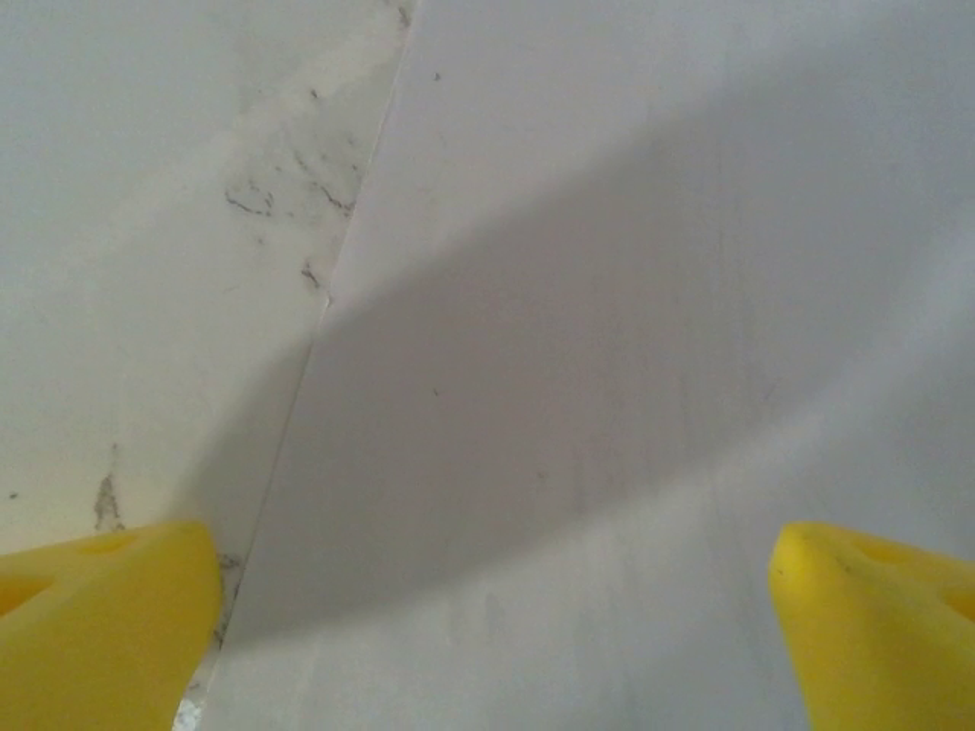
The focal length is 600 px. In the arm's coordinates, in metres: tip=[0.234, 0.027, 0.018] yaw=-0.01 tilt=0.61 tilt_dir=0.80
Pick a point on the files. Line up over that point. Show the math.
Files: pixel (610, 381)
Spot straight below the gripper: (462, 524)
Offset right in the image ≈ 0.030 m
Offset up in the image ≈ 0.024 m
Image right, in the arm's axes = (cos(yaw), sin(yaw)) = (cos(-0.01), sin(-0.01)) = (1.000, -0.010)
Image up, in the arm's axes = (-sin(yaw), cos(yaw)) = (0.010, 1.000)
Move = offset right × image right + offset up × image up = 0.030 × (1.000, -0.010) + 0.024 × (0.010, 1.000) = (0.030, 0.024) m
New position = tip + move = (0.234, 0.027) + (0.030, 0.024) = (0.264, 0.051) m
Length of the move = √(0.030² + 0.024²) = 0.038 m
Lined up before the move (within 0.02 m)? 0.038 ≥ 0.02, so no
